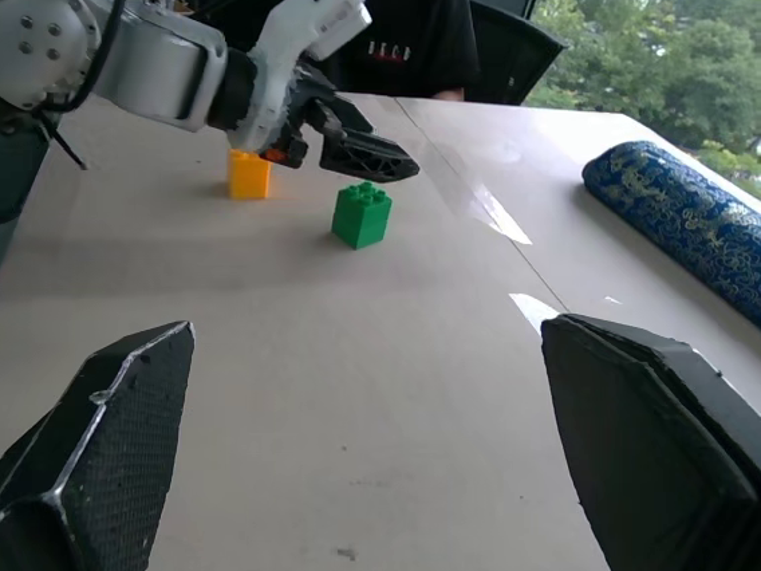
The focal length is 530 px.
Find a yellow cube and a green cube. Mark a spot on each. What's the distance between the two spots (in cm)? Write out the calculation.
Yellow cube: pixel (249, 173), depth ~ 43.7 cm
Green cube: pixel (362, 215), depth ~ 39.1 cm
Gap in the image plane ~ 9.8 cm
Depth gap = 43.7 - 39.1 = 4.6 cm
Total distance = sqrt(gap in the image plane**2 + depth gap**2) = sqrt(9.8**2 + 4.6**2) = 10.8 cm
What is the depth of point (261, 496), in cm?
24.1
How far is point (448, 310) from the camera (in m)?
0.366
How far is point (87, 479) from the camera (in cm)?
6.1
